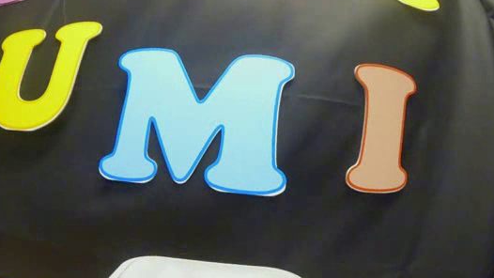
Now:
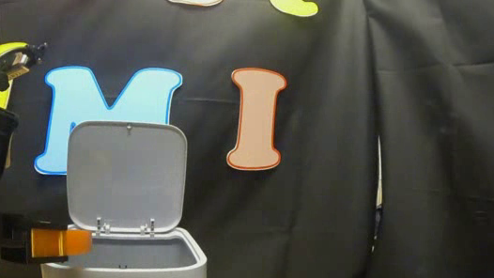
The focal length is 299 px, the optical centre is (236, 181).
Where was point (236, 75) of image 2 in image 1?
[359, 71]
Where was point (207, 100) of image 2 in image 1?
[324, 99]
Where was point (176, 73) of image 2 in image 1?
[286, 63]
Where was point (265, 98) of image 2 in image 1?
[393, 102]
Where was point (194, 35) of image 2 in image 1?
[305, 20]
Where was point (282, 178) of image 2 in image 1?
[404, 205]
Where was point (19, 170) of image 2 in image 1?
[79, 171]
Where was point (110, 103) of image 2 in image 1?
[201, 95]
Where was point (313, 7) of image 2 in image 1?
[433, 2]
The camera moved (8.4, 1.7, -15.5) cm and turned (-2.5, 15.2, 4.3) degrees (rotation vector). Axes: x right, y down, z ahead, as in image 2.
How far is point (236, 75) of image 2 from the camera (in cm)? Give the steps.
Match in image 1: (359, 71)
Lens distortion: too large to triangulate
Depth ≈ 73.7 cm
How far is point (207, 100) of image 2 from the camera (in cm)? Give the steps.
Match in image 1: (324, 99)
Lens distortion: too large to triangulate
Depth ≈ 72.0 cm
